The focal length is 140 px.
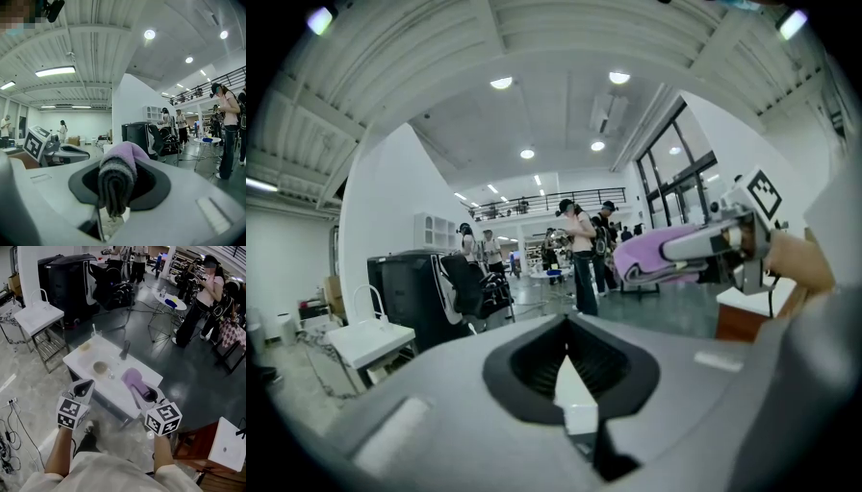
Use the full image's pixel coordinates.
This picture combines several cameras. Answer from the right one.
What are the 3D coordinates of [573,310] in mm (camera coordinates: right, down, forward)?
(183, 1001, 2018)

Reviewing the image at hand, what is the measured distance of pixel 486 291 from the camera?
1.205m

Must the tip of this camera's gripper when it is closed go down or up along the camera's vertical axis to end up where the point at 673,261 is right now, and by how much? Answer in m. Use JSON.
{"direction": "up", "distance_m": 0.032}

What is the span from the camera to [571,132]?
500.5 cm

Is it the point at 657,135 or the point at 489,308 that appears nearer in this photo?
the point at 489,308

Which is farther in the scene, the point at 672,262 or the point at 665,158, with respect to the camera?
the point at 665,158

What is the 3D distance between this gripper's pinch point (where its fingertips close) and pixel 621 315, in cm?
192.8

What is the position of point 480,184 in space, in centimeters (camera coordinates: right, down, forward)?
(-416.3, -309.1, 670.3)

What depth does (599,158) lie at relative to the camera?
6.281 metres

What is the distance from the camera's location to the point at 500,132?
176.87 inches

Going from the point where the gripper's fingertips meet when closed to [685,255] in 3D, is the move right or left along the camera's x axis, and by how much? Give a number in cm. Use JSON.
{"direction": "right", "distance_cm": 13.6}

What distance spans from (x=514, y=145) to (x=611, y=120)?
3885 millimetres

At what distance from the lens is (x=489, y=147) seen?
5.035 metres

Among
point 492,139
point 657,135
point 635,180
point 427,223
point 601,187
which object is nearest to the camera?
point 427,223

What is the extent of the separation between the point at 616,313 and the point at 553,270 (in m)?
1.043

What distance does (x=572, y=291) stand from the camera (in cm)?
298.8

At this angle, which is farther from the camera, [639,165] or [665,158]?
[639,165]

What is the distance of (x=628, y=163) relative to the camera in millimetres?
5692

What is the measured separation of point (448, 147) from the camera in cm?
439.9

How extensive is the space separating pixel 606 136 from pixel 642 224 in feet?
12.894

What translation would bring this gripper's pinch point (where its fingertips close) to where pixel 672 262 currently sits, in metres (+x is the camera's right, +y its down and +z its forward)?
(0.128, -0.029, 0.043)

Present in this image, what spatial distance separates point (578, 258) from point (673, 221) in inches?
170.54

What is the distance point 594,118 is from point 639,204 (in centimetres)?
368.2

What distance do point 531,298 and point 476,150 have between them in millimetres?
6274

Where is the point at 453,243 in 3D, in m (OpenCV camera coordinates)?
(-2.456, 0.011, 2.866)

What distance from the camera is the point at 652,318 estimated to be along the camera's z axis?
4.632ft

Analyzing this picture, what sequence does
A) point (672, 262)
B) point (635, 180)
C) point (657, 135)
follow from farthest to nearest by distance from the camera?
point (635, 180) → point (657, 135) → point (672, 262)
